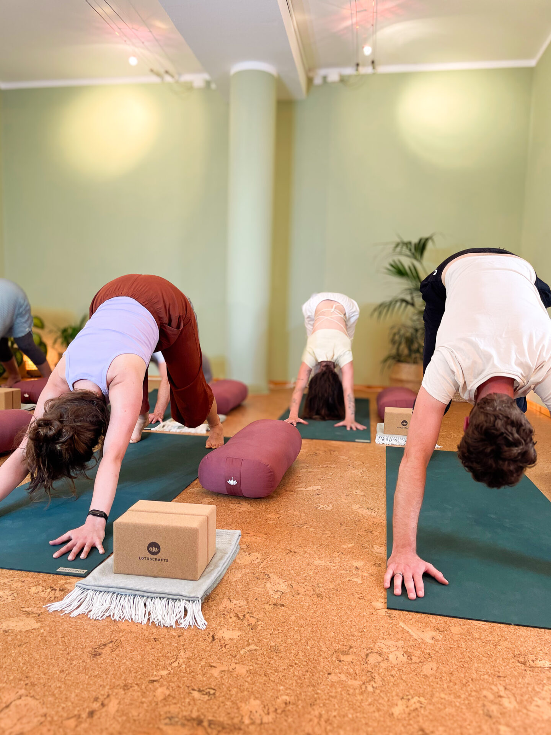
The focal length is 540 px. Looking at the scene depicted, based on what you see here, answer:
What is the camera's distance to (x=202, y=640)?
4.51 feet

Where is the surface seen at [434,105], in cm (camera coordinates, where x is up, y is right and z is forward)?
(268, 163, 552)

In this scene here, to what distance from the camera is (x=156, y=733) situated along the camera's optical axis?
1.07 metres

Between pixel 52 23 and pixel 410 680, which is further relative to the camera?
pixel 52 23

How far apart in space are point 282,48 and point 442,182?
2.08 meters

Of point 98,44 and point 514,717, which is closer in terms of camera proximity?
point 514,717

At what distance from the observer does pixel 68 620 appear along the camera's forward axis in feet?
4.77

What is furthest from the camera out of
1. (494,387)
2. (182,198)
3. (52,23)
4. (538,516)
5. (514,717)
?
(182,198)

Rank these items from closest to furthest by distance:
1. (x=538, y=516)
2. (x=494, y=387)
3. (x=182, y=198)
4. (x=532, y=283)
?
(x=494, y=387), (x=532, y=283), (x=538, y=516), (x=182, y=198)

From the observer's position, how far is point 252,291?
5.26 meters

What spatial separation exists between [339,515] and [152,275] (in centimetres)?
128

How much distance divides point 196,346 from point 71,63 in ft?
15.4

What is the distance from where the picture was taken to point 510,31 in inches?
187

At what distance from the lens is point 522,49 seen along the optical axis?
199 inches

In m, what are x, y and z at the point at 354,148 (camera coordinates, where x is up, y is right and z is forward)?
(2.30, 0.83, 5.69)

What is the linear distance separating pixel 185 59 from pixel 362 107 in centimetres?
186

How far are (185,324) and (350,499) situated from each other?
1.06 metres

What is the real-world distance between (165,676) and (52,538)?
0.87m

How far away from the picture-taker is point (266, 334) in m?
5.38

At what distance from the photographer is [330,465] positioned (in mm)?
2902

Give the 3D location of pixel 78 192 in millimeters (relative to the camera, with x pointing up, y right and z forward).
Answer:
(1999, -2248, 6172)

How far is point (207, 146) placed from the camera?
587 cm

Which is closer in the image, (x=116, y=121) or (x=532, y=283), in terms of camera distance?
(x=532, y=283)
